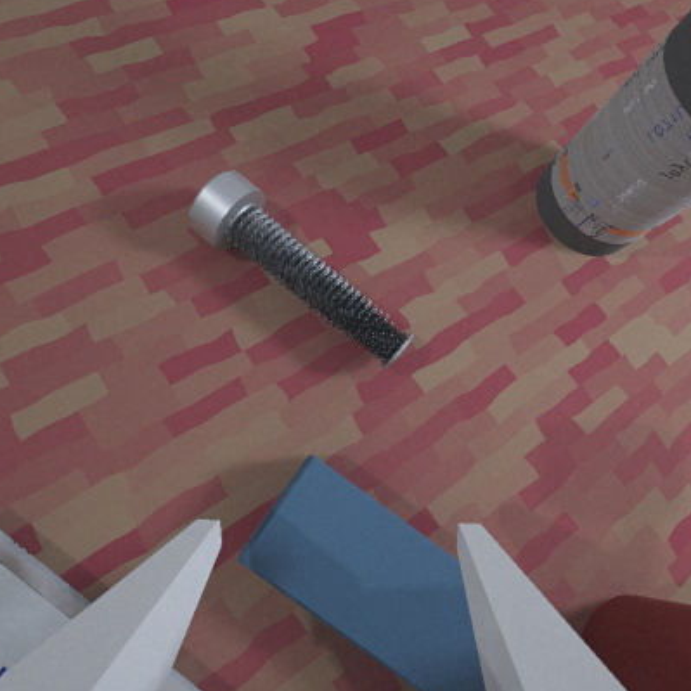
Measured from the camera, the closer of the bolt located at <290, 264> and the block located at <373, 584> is the block.
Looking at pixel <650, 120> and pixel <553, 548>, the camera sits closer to pixel <650, 120>.
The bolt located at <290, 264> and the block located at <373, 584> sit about 125 millimeters from each other.
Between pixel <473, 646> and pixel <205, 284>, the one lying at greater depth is pixel <205, 284>.
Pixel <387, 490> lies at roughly 187 millimeters from the camera.
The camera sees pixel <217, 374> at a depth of 189 millimeters.
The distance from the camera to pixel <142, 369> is 186 millimeters.
